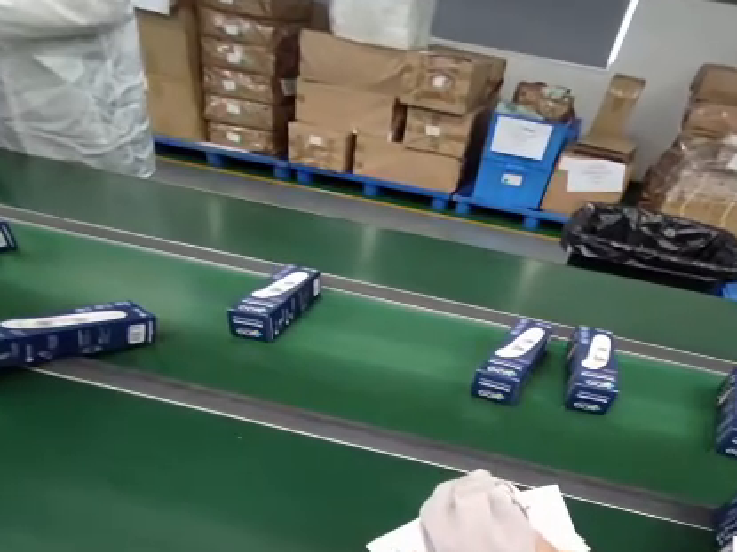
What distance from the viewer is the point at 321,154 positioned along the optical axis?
3715 mm

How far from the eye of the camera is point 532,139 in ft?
10.991

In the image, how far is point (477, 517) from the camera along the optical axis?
0.235 m

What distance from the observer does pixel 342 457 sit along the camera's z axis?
0.460 meters

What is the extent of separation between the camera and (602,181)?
3336 mm

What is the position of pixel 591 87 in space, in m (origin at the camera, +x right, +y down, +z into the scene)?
(1.404, -1.486, 3.888)

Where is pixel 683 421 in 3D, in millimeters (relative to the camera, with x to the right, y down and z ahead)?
(364, 213, 575)

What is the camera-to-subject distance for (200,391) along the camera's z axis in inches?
21.21

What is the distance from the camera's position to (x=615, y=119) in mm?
3793

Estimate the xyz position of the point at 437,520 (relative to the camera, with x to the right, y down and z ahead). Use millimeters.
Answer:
(32, 157, 243)

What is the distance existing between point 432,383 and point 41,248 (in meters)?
0.628

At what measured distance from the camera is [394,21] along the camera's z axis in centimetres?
334.1

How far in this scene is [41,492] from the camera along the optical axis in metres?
0.396
